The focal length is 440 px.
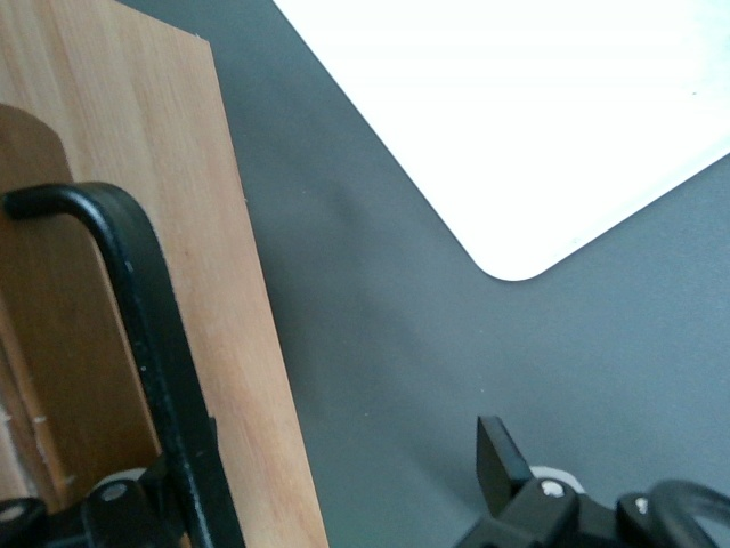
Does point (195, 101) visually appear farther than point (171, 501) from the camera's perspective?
Yes

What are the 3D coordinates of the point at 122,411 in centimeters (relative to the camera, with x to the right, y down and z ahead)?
(-7.7, 4.3, 13.6)

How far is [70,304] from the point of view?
12.6 centimetres

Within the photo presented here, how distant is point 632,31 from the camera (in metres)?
0.29

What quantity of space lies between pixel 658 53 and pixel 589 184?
9.1 cm

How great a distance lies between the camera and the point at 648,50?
0.29 m

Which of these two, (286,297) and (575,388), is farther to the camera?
(286,297)

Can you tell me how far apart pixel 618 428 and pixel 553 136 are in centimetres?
24.1

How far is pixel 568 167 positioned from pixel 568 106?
4.2 cm

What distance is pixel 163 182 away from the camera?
18.0 centimetres

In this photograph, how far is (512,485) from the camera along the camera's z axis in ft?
0.34

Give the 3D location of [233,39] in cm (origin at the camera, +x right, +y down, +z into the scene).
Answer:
(-11.6, -19.8, 36.8)

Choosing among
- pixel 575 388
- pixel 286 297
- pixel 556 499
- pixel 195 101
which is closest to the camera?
pixel 556 499

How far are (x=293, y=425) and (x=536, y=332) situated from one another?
219mm

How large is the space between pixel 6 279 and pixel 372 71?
29.3cm

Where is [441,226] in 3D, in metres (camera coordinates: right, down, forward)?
(0.058, -0.039, 0.358)

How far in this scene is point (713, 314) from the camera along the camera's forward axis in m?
0.32

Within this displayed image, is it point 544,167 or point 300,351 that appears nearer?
point 544,167

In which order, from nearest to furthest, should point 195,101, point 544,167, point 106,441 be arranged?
point 106,441, point 195,101, point 544,167

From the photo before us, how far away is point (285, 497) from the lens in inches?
8.24

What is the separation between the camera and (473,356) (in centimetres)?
37.9

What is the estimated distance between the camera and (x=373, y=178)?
14.33 inches

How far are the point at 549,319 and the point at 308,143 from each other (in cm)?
24.6
